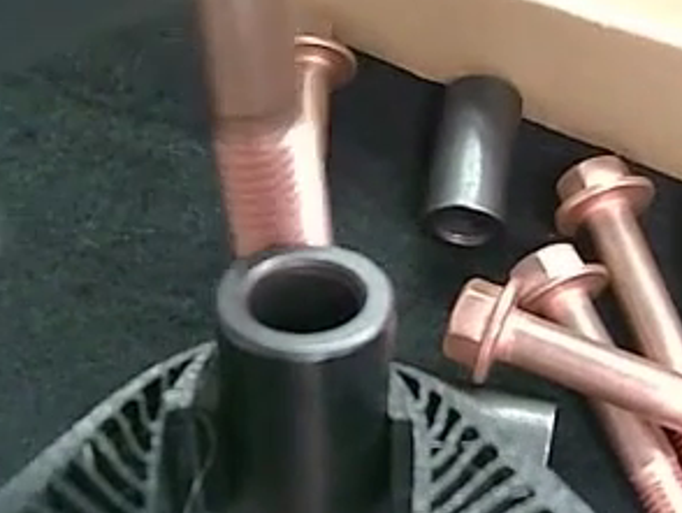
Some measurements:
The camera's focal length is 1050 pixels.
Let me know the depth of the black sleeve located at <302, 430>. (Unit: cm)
11.5 centimetres.
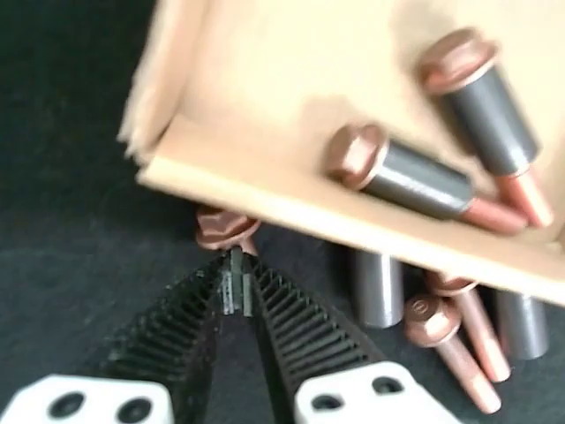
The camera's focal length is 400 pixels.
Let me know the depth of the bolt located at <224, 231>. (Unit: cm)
11.4 centimetres.
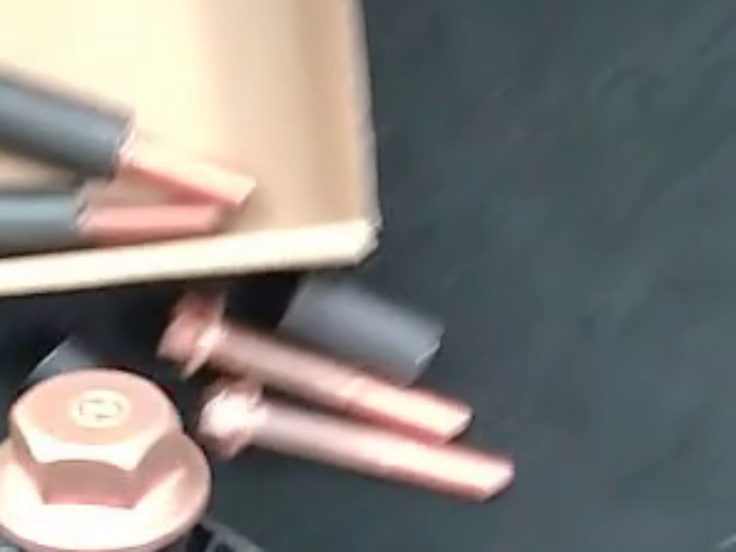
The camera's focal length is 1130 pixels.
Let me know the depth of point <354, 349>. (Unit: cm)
25.4 centimetres.
